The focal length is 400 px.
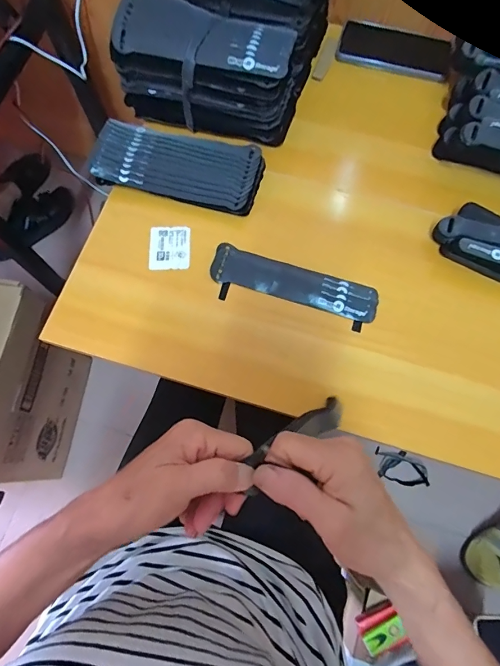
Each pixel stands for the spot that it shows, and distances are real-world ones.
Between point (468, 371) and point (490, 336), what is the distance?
0.053m

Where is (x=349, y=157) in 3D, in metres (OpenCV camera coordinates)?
(0.136, -0.241, 0.546)

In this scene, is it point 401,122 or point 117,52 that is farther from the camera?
point 401,122

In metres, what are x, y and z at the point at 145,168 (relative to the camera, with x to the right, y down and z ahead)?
(-0.131, -0.206, 0.499)

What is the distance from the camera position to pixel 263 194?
1.711ft

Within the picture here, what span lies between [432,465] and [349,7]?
860 millimetres

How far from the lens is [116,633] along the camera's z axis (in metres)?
0.269

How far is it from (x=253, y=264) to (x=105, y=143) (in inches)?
9.23

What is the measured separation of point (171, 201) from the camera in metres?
0.506

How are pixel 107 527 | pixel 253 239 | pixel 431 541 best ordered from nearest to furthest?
pixel 107 527 < pixel 253 239 < pixel 431 541

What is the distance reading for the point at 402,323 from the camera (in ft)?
1.565

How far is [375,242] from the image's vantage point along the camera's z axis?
1.680 feet

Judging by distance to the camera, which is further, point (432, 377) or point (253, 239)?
point (253, 239)

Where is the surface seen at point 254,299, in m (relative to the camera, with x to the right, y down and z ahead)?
(0.006, -0.039, 0.470)

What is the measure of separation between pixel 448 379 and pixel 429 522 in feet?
1.803

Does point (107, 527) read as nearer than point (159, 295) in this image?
Yes

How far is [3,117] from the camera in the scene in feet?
3.167

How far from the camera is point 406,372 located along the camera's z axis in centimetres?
45.2

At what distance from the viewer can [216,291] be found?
47.5 centimetres

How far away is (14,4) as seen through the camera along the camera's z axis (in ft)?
1.898

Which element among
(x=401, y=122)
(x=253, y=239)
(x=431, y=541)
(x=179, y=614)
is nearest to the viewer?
(x=179, y=614)

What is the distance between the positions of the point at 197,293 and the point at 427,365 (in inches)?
10.97

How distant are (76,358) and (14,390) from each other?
22.8 cm
